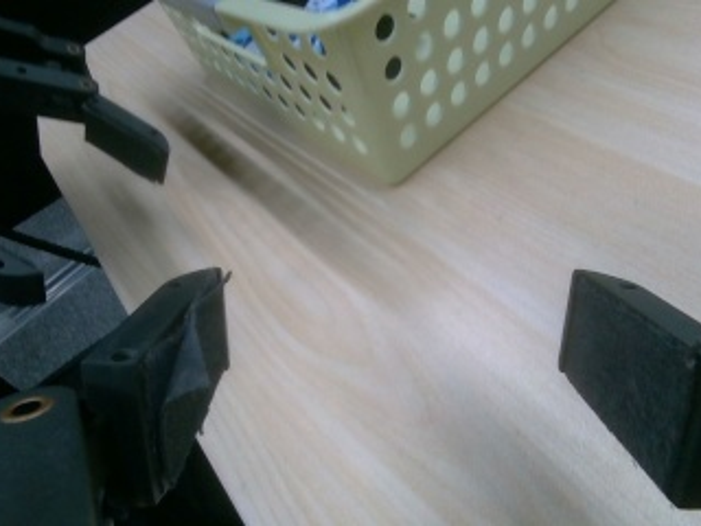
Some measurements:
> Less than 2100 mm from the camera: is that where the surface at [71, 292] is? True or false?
true
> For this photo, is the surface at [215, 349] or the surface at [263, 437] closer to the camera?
the surface at [215, 349]
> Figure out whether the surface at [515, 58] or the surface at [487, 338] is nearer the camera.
the surface at [487, 338]
